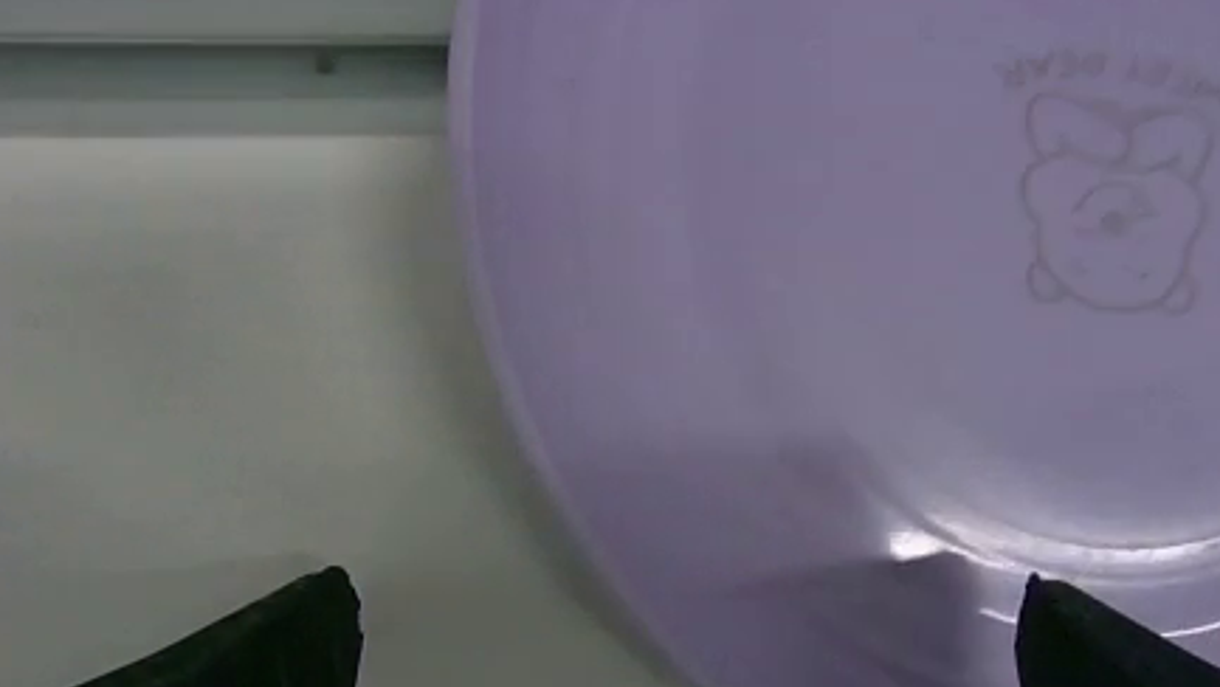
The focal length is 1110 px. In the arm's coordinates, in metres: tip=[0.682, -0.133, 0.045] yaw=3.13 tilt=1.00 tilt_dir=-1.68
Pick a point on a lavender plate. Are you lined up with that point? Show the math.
Lavender plate: at (998, 184)
Spot straight below the gripper: (693, 602)
Gap right in the picture: about 0.047 m
Gap up in the picture: about 0.063 m
Picture right, in the arm's axes = (cos(yaw), sin(yaw)) = (cos(3.13), sin(3.13)) = (-1.000, 0.012)
Picture up, in the arm's axes = (-sin(yaw), cos(yaw)) = (-0.012, -1.000)
Move = gap right * picture right + gap up * picture up = 0.047 * (-1.000, 0.012) + 0.063 * (-0.012, -1.000) = (-0.048, -0.062) m
Target = tip + move = (0.682, -0.133) + (-0.048, -0.062) = (0.634, -0.195) m
Length of the move = sqrt((-0.048)^2 + (-0.062)^2) = 0.078 m
Lined up (within 0.02 m)? 0.078 >= 0.02, so no
